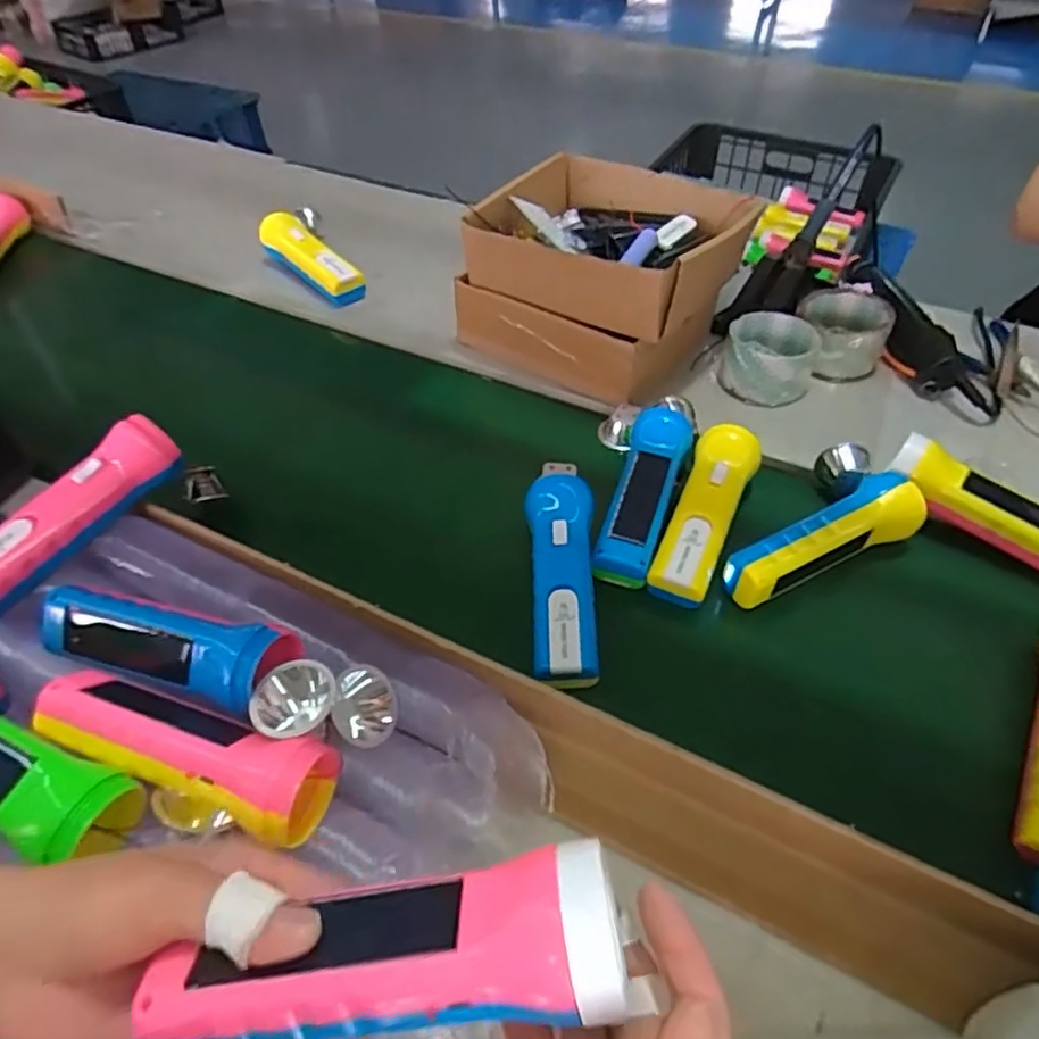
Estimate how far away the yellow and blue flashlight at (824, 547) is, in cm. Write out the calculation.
Opposite edges: (722, 581), (922, 492)
Real size ≈ 16.3 cm
Size in pixels = √((922 - 722)² + (581 - 492)²) = 219 px
Focal length ≈ 700 px
Distance = focal length × real size / size in pixels = 700 × 16.3 / 219 = 52.1 cm
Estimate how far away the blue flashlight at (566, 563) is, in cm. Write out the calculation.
Opposite edges: (557, 463), (564, 689)
Real size ≈ 15.9 cm
Size in pixels = √((564 - 557)² + (689 - 463)²) = 226 px
Distance = focal length × real size / size in pixels = 700 × 15.9 / 226 = 49.2 cm
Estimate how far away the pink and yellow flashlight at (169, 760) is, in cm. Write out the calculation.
Opposite edges: (32, 709), (331, 801)
Real size ≈ 16.8 cm
Size in pixels = √((331 - 32)² + (801 - 709)²) = 313 px
Distance = focal length × real size / size in pixels = 700 × 16.8 / 313 = 37.6 cm
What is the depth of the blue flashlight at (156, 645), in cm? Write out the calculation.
Opposite edges: (42, 606), (303, 657)
Real size ≈ 15.5 cm
Size in pixels = √((303 - 42)² + (657 - 606)²) = 266 px
Distance = focal length × real size / size in pixels = 700 × 15.5 / 266 = 40.8 cm
